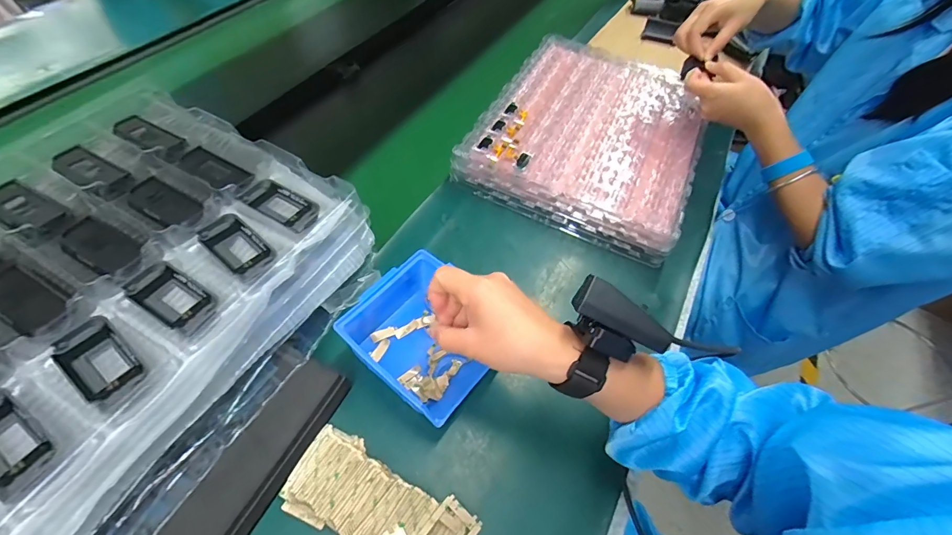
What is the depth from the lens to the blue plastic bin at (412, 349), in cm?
40.7
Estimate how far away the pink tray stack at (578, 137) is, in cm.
62.5
